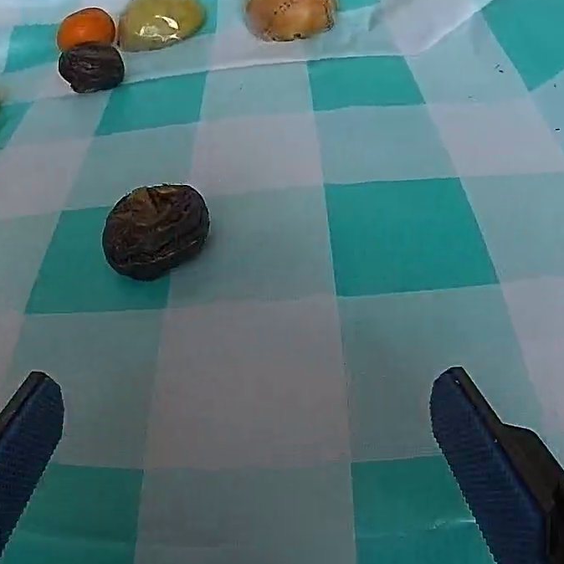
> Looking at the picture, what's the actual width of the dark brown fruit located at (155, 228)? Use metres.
0.040 meters.
